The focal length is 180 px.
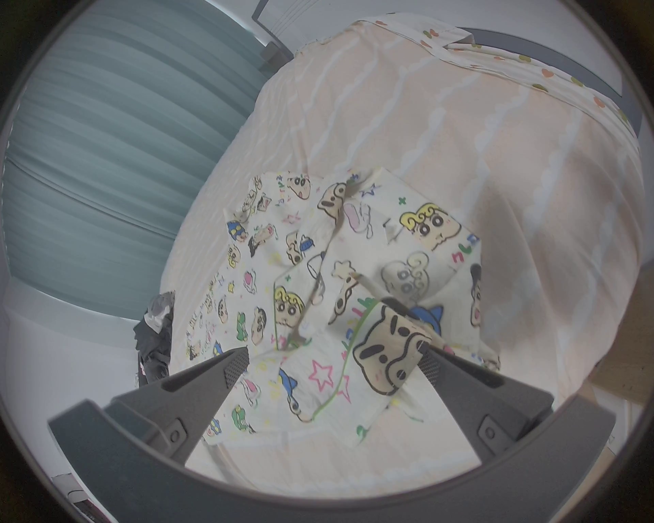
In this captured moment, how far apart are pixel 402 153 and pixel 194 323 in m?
0.565

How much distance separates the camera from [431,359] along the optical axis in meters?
0.072

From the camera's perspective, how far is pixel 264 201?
0.934ft

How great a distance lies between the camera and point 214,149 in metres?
1.078

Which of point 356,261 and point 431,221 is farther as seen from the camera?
point 356,261

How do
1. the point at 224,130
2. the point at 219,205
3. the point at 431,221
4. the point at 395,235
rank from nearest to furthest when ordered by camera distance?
the point at 431,221, the point at 395,235, the point at 219,205, the point at 224,130

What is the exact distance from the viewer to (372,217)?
16.6 cm

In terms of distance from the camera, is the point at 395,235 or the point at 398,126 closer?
the point at 395,235

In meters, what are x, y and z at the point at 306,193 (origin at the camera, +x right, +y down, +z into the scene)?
(-0.027, -0.093, 0.231)

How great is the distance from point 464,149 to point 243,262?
0.340 metres

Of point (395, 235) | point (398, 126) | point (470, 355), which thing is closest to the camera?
point (470, 355)

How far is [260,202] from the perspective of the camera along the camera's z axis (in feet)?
1.007

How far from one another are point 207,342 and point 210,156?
4.669 ft

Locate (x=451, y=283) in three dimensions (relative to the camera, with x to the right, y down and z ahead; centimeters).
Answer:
(9.0, 1.5, 11.0)

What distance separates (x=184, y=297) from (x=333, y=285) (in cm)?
65.6

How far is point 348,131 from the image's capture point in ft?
0.694

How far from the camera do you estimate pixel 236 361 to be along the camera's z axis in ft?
0.253

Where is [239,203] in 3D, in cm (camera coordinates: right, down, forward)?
(-22.1, -15.0, 40.9)

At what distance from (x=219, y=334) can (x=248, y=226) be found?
21.7 cm

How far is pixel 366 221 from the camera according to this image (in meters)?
0.172

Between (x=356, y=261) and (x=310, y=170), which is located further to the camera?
(x=310, y=170)

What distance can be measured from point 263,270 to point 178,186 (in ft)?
5.075

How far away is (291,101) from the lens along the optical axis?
28.3 centimetres
